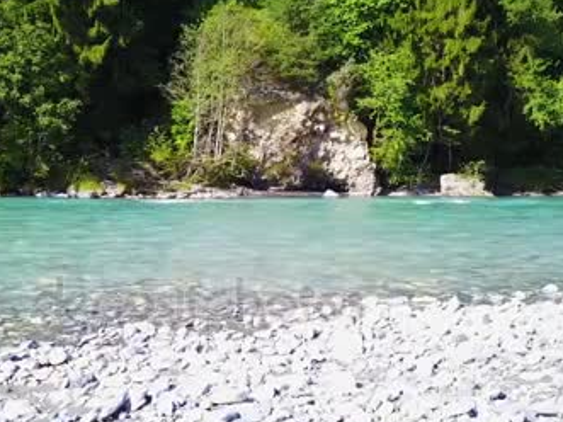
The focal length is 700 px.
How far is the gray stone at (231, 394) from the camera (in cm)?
434.4
